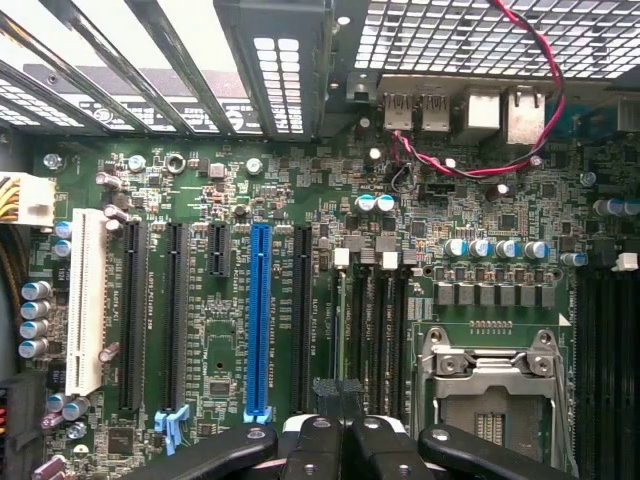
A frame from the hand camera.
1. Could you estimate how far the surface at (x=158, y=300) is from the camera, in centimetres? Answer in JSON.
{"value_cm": 19.5}
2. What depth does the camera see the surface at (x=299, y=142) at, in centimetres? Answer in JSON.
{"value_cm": 19.8}
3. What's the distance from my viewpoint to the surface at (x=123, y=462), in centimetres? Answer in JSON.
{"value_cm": 19.2}
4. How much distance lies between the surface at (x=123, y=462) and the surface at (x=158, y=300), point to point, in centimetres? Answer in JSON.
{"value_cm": 8.1}
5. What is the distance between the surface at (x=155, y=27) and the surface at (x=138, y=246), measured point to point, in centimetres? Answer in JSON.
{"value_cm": 11.2}
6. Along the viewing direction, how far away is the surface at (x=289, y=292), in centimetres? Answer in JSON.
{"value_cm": 19.7}
